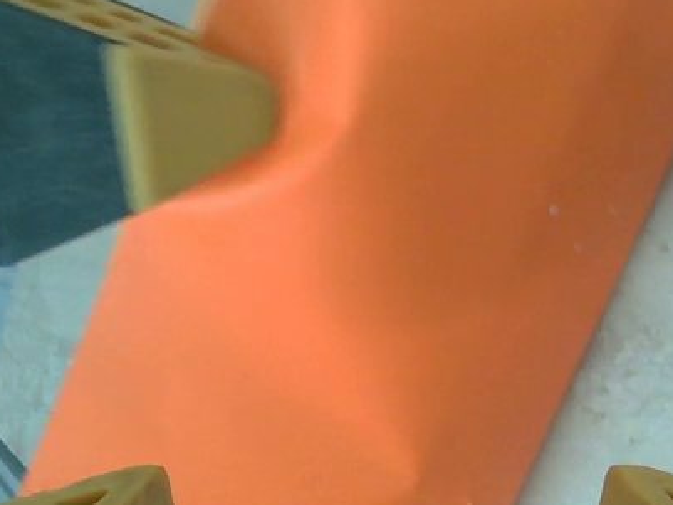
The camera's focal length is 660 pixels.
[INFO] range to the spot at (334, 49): 14.9 cm
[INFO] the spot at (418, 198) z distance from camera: 16.5 cm
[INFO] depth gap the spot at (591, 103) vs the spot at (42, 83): 4.2 cm
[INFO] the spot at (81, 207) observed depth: 14.7 cm
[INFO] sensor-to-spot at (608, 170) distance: 19.6 cm
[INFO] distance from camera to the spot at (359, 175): 15.7 cm
